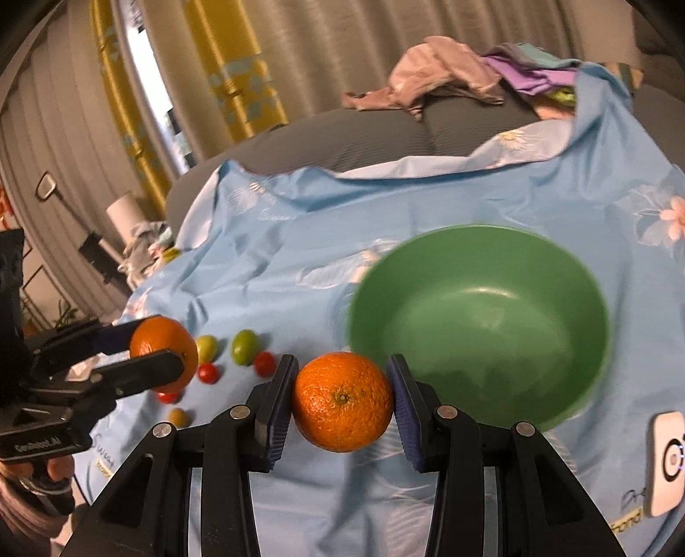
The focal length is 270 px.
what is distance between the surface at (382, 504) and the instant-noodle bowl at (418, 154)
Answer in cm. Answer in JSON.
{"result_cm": null}
Pick the nearer of the surface at (365, 172) and the surface at (228, 271). Answer in JSON.
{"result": "surface at (228, 271)"}
I'd like the distance from the camera to the green bowl at (479, 316). Answer in cm. Answer in JSON.
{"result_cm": 24.6}
